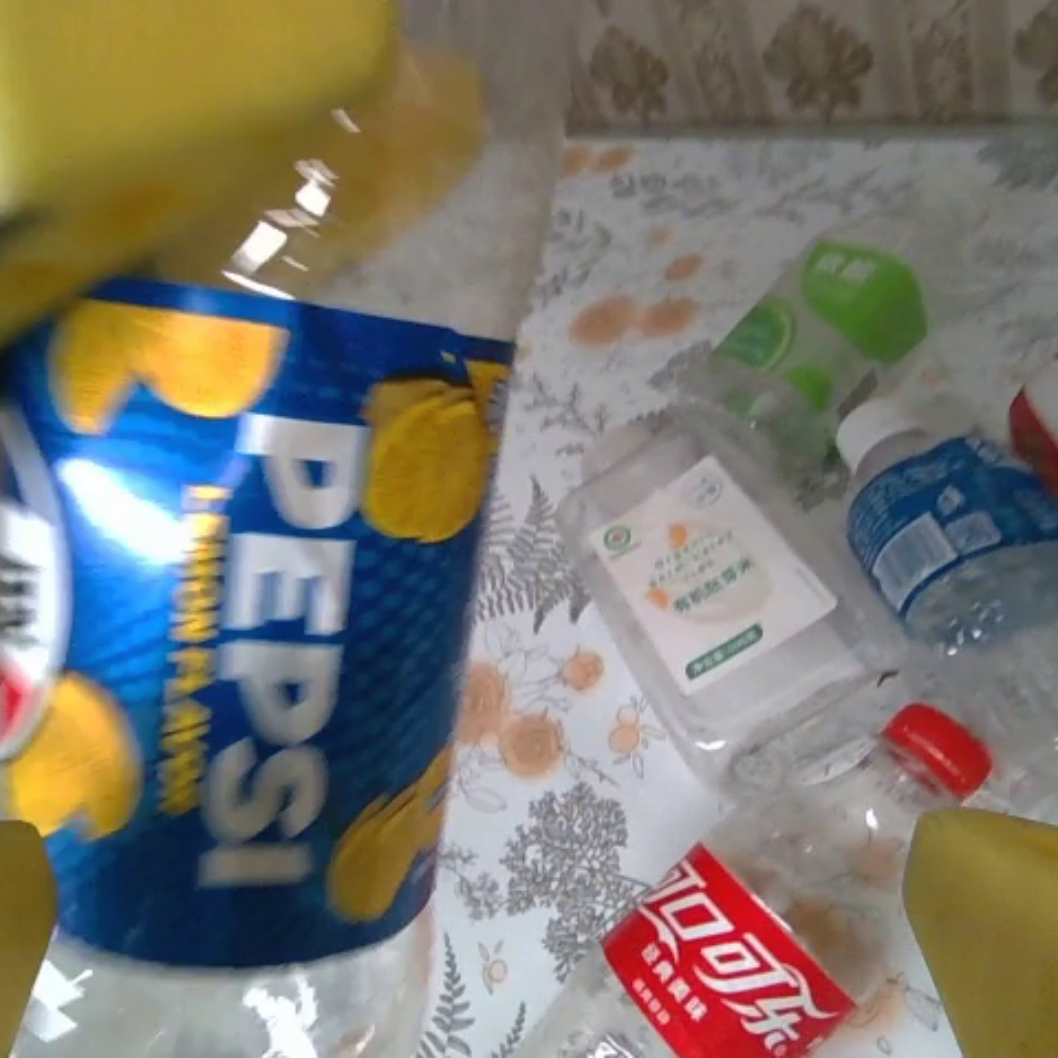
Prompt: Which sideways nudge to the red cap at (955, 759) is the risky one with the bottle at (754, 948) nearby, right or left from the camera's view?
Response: left

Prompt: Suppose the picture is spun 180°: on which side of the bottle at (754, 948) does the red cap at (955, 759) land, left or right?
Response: left

